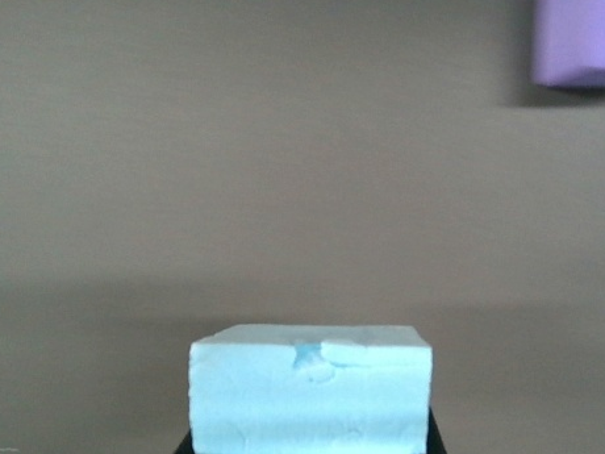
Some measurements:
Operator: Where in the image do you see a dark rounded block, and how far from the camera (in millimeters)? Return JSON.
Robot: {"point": null, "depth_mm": null}
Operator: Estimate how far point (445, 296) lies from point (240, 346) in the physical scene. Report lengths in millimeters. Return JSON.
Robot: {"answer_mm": 224}
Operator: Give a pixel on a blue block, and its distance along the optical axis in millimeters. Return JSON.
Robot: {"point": [309, 427], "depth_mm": 126}
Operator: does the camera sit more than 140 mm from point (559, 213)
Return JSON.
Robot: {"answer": true}
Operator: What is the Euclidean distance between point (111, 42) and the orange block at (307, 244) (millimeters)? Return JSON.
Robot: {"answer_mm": null}
